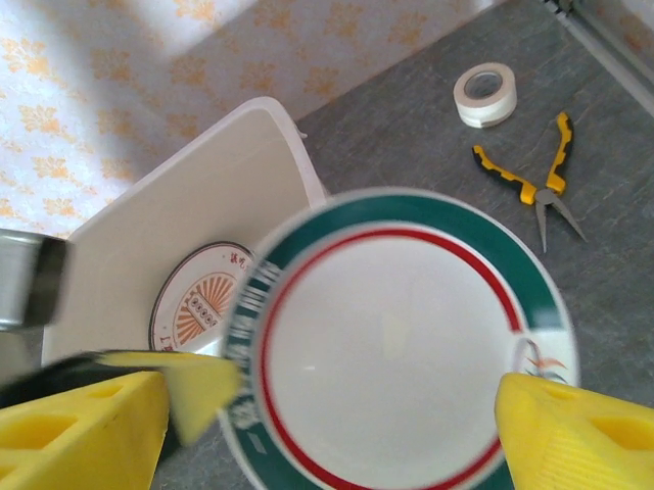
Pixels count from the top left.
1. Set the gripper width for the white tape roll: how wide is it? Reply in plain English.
6.8cm
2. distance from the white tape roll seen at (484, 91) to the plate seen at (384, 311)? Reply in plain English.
Estimated: 36.2cm.
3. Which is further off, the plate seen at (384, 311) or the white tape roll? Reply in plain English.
I'd go with the white tape roll.
